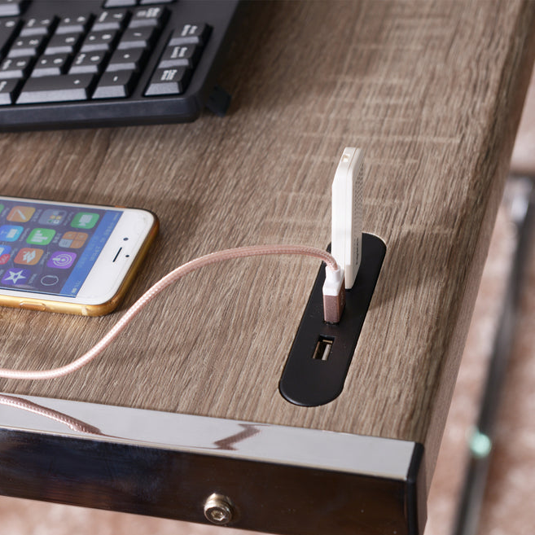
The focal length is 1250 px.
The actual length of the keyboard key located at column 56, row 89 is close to 0.033 m.
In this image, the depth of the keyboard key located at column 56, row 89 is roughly 0.561 m.
